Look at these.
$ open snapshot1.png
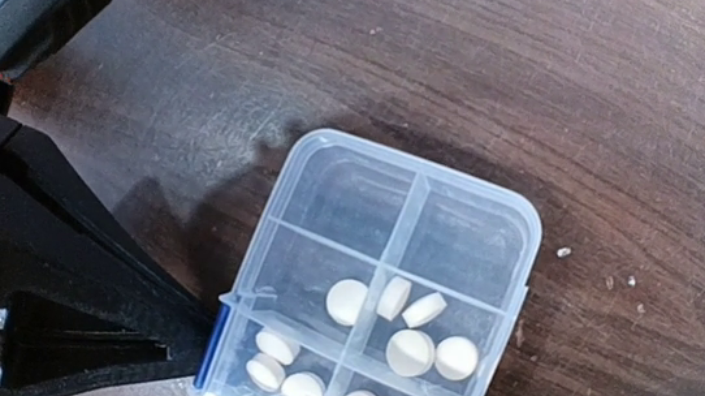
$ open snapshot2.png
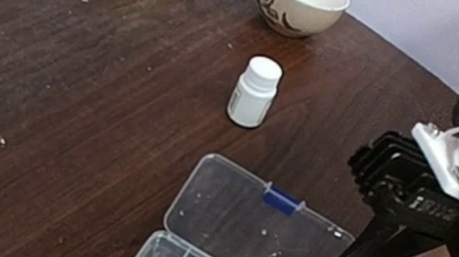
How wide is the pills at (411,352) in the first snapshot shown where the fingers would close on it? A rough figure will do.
I'd put it at 1 centimetre.
